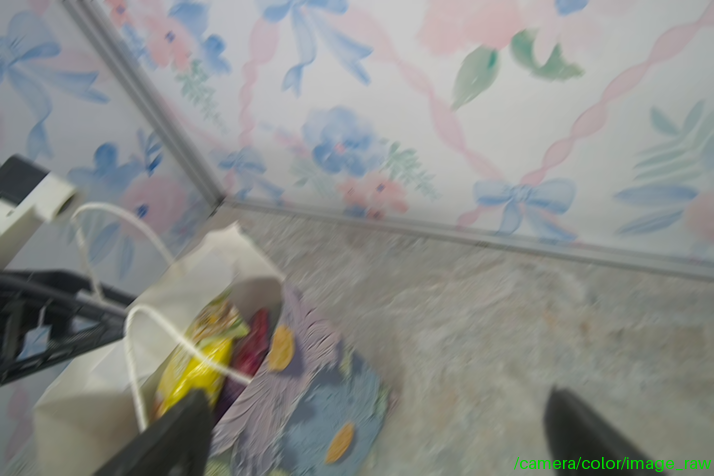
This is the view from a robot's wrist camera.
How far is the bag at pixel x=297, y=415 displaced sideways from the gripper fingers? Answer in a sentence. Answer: The left/right displacement of the bag at pixel x=297, y=415 relative to the tool tip is 6.0 cm to the left.
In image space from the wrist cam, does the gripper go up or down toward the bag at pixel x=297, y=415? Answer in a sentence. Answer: In image space, the end effector points at the bag at pixel x=297, y=415 after moving down.
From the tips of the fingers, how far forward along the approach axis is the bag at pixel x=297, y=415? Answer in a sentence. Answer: In the pointing direction, the distance still to close between the jaws and the bag at pixel x=297, y=415 is 10.7 cm.
